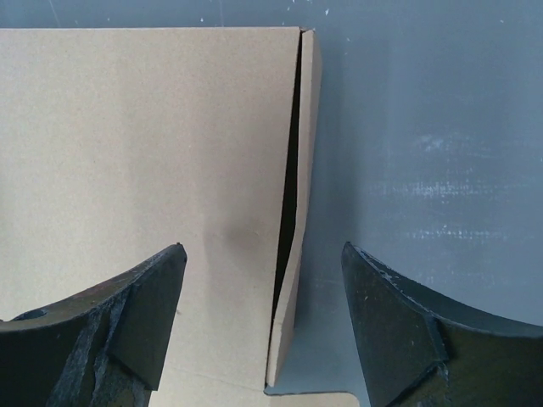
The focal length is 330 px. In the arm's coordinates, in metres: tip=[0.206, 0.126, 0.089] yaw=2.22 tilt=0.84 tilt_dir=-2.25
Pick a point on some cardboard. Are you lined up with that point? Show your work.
Cardboard: pixel (148, 140)
Where the gripper would land if lowered vertically: (273, 243)
Gap right in the image: about -0.070 m
Gap up in the image: about 0.053 m
Image right, in the arm's axes = (cos(yaw), sin(yaw)) = (cos(2.22), sin(2.22)) = (-0.605, 0.797)
Image up, in the arm's axes = (-sin(yaw), cos(yaw)) = (-0.797, -0.605)
Move = gap right * image right + gap up * image up = -0.070 * (-0.605, 0.797) + 0.053 * (-0.797, -0.605) = (0.000, -0.088) m
New position = tip + move = (0.206, 0.126) + (0.000, -0.088) = (0.206, 0.038) m
Distance to move = sqrt(0.000^2 + (-0.088)^2) = 0.088 m
Lined up (within 0.02 m)? 0.088 >= 0.02, so no
